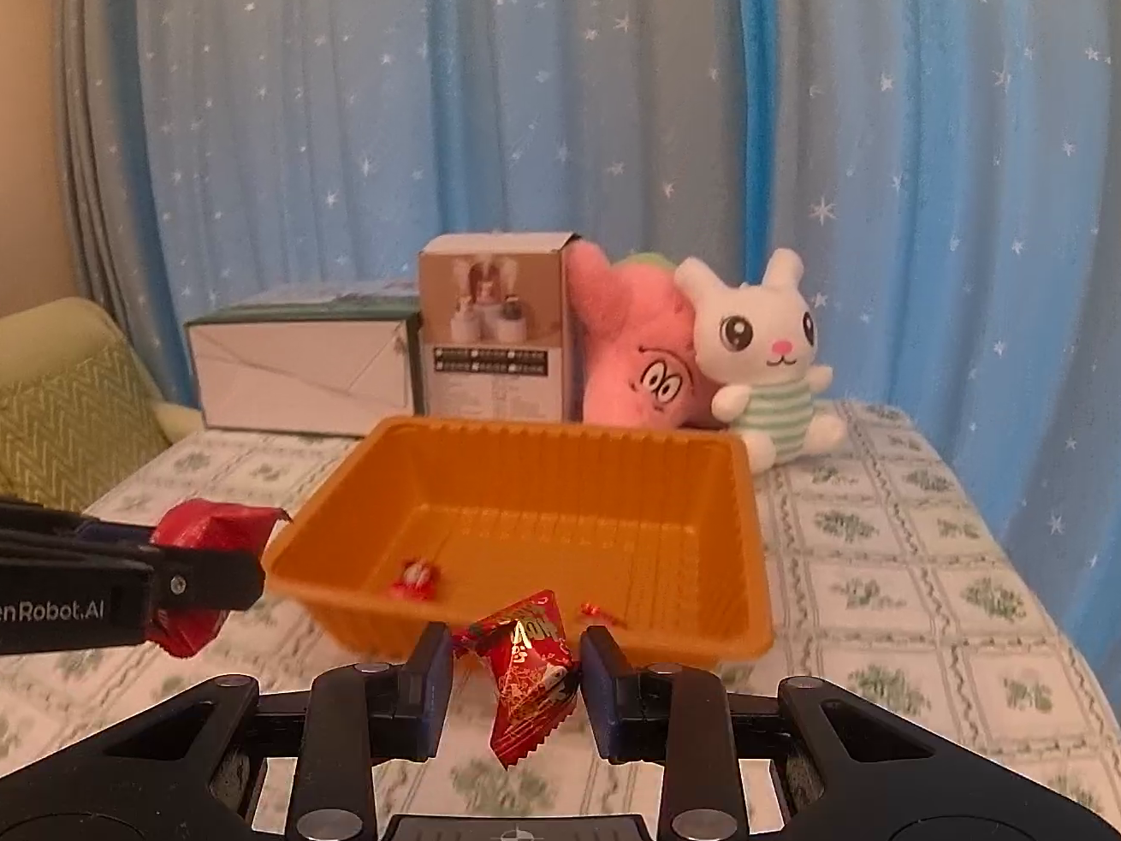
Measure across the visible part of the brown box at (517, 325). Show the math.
Actual size ≈ 13.8 cm
Edge pixels: (422, 324), (571, 326)
Size in pixels = √((571 − 422)² + (326 − 324)²) = 149 px
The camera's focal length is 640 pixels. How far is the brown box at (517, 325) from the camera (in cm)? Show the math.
Distance = focal length × actual size ÷ size in pixels = 640 × 13.8 ÷ 149 = 59.3 cm
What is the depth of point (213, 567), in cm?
17.0
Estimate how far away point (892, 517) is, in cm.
45.4
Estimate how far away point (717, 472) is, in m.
0.43
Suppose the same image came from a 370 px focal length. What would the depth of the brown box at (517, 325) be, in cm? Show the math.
Distance = focal length × actual size ÷ size in pixels = 370 × 13.8 ÷ 149 = 34.3 cm
